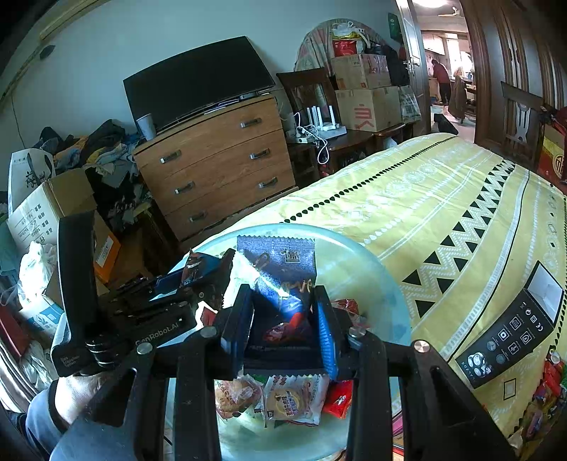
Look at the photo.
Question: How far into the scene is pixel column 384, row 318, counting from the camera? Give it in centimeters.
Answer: Approximately 22.3cm

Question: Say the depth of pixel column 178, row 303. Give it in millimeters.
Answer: Approximately 137mm

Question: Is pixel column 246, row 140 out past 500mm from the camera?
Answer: Yes

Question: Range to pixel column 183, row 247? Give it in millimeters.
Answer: Approximately 1108mm

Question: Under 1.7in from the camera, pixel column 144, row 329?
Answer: No

